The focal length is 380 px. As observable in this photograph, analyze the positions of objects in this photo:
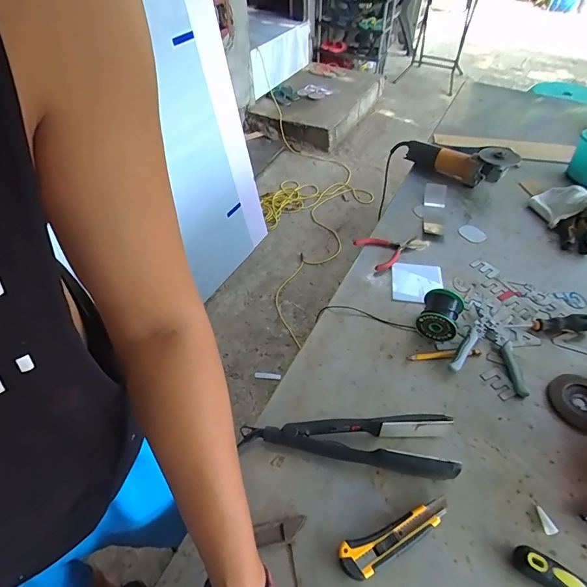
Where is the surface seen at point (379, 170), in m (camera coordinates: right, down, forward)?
(0.517, -0.745, 2.295)

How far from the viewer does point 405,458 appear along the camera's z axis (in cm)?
52.0

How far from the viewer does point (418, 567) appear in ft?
1.534

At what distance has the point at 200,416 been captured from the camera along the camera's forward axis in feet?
1.102

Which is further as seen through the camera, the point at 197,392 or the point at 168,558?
the point at 168,558

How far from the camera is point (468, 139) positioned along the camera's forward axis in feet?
3.854

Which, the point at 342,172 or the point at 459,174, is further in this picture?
the point at 342,172

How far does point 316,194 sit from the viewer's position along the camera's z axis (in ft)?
7.329

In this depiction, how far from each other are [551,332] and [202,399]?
2.224ft

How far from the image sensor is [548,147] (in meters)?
1.231

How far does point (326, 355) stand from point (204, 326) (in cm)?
37.0

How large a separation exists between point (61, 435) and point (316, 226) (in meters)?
1.900

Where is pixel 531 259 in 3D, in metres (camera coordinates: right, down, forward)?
(0.535, -0.075, 0.853)

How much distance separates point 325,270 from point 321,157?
92.6 cm

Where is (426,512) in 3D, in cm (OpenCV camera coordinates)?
(17.5, 28.8, 50.0)

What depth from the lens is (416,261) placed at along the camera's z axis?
2.730 ft

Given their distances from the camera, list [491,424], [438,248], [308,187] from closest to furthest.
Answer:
[491,424], [438,248], [308,187]

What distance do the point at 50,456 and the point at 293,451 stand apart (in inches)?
13.81

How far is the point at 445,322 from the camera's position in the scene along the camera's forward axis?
0.657m

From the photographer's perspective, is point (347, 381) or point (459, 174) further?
point (459, 174)

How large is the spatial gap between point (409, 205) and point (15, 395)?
0.916 metres

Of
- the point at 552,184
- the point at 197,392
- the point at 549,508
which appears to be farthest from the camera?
the point at 552,184

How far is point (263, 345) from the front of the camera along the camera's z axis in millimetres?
1597
